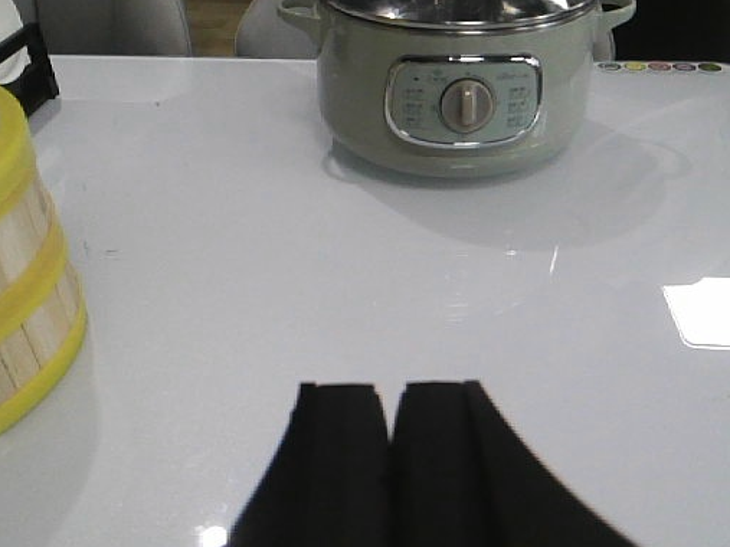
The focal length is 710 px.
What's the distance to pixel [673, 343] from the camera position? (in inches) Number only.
17.6
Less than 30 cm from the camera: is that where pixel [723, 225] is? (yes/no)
no
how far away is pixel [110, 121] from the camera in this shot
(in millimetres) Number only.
716
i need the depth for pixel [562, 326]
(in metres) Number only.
0.458
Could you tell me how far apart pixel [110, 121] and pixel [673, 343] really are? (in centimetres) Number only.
56.0
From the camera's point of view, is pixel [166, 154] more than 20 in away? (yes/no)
yes
